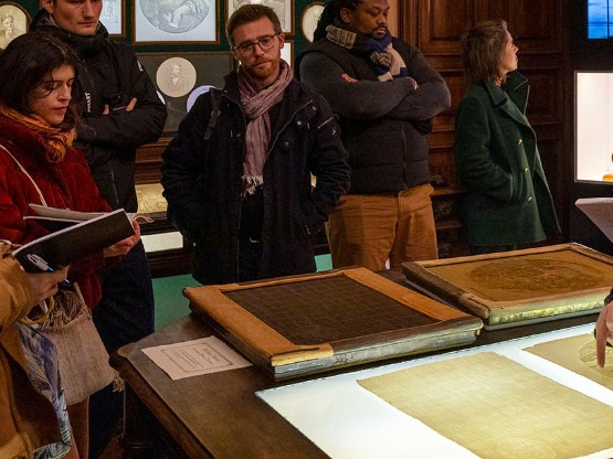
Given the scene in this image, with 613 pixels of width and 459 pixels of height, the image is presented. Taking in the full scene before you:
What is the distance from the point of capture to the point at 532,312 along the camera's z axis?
2.20 meters

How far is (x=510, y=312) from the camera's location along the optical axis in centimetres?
219

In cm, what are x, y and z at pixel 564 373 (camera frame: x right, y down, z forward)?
(47, 26, 187)

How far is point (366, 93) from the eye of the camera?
4.19 m

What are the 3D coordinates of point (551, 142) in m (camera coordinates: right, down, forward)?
(1.61, -0.58, 6.81)

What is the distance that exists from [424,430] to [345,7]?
2949 mm

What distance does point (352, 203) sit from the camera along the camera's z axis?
4393 millimetres

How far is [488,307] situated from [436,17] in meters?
4.46

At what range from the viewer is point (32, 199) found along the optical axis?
110 inches

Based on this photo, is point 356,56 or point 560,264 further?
point 356,56

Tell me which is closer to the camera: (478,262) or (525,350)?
(525,350)

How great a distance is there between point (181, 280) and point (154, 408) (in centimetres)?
351

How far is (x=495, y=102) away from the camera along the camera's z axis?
4.70 metres

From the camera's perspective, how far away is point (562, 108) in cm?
680

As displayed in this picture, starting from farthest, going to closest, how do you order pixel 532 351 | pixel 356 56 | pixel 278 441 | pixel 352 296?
pixel 356 56 > pixel 352 296 > pixel 532 351 > pixel 278 441

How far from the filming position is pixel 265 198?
382 cm

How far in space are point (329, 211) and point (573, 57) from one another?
10.7ft

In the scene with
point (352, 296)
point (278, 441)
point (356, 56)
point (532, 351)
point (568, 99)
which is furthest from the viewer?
point (568, 99)

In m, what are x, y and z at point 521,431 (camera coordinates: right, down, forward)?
(0.33, 0.31, 1.56)

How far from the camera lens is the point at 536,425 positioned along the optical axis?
1.59 meters

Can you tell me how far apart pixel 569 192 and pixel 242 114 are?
3399mm

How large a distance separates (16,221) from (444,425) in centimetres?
146

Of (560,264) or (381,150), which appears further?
(381,150)
